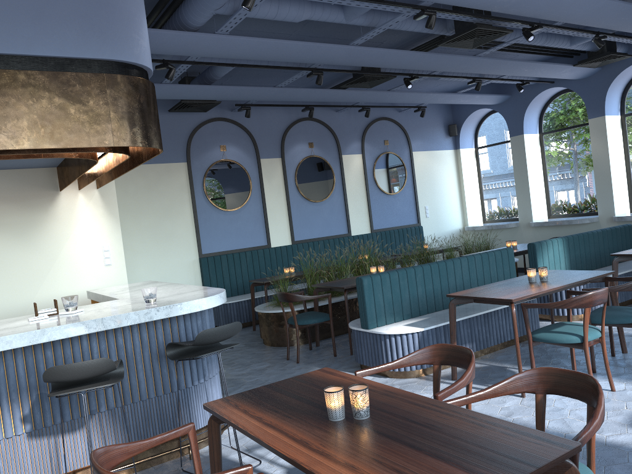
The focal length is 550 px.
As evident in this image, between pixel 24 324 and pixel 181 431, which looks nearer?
pixel 181 431

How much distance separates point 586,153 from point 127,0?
876 cm

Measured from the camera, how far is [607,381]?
14.2ft

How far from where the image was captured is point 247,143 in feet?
30.3

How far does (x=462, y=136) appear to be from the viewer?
11.8 metres

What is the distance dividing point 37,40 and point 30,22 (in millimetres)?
115

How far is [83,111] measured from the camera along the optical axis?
11.9ft

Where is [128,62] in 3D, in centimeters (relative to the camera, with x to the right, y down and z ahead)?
(-133, -123, 387)

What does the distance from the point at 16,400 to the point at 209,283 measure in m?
5.42

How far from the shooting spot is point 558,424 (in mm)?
3622

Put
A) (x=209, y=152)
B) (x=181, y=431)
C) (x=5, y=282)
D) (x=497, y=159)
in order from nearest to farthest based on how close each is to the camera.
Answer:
(x=181, y=431)
(x=5, y=282)
(x=209, y=152)
(x=497, y=159)

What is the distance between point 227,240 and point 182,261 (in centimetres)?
83

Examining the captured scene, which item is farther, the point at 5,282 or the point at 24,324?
the point at 5,282

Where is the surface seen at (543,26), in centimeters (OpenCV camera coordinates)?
(266, -246, 640)

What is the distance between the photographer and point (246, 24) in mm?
6417

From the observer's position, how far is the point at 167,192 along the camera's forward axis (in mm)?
8487

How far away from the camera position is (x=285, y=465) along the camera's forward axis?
3.51 meters

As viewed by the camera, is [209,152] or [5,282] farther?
[209,152]

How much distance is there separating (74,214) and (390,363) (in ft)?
15.3

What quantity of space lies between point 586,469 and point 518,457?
25.9 inches

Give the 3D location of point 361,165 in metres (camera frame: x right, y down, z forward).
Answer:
(0.87, -1.37, 10.52)

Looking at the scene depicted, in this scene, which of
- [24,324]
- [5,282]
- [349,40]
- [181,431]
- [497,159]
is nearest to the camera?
[181,431]

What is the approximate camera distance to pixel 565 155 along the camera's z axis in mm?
10341
